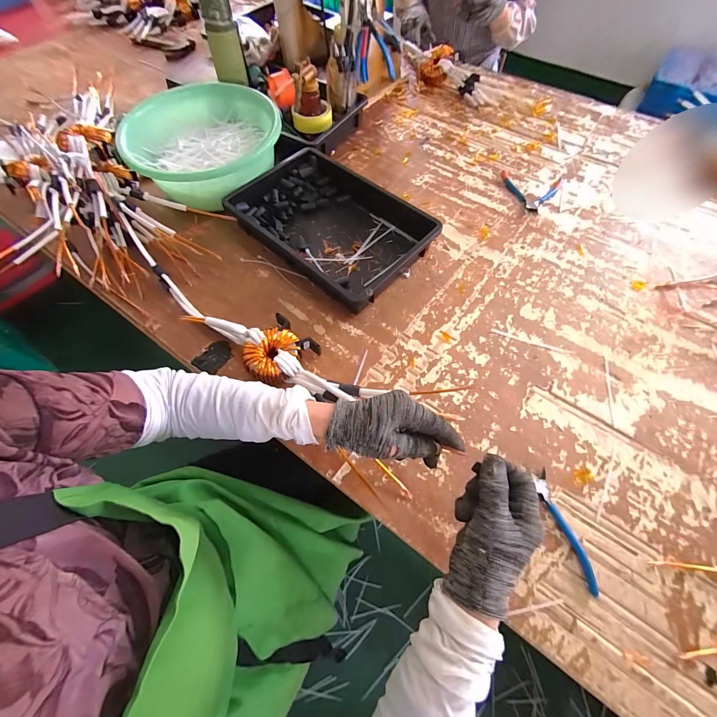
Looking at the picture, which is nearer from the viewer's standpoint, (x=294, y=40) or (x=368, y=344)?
(x=368, y=344)

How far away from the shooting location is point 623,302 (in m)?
0.58

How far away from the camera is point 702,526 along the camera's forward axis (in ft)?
1.36

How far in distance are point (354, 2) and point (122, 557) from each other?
41.97 inches

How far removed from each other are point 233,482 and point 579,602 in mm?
493

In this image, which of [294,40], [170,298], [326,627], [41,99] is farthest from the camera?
[294,40]

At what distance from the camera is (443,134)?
82.1 cm

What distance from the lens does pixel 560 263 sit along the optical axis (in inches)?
24.34

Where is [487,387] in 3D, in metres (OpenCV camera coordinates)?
(0.207, 0.046, 0.507)

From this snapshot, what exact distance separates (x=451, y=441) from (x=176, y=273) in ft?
1.89

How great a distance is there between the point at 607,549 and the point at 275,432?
1.469ft

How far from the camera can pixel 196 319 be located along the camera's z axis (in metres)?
0.52

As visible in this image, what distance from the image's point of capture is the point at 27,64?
94.2 cm

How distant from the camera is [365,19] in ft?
2.37

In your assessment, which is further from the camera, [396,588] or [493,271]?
[396,588]

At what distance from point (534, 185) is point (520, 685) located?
132.3cm

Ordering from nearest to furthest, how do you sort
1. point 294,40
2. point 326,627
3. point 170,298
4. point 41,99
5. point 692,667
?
point 692,667 → point 326,627 → point 170,298 → point 41,99 → point 294,40

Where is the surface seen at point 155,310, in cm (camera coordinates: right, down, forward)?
(-36.7, -8.7, 57.1)

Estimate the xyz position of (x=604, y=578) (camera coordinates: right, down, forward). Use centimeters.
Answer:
(30.6, 27.4, 39.2)

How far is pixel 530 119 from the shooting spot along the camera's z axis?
0.85 metres

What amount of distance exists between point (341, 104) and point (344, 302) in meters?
0.56

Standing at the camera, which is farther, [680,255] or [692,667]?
[680,255]

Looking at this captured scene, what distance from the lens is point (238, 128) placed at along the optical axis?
70.4 cm
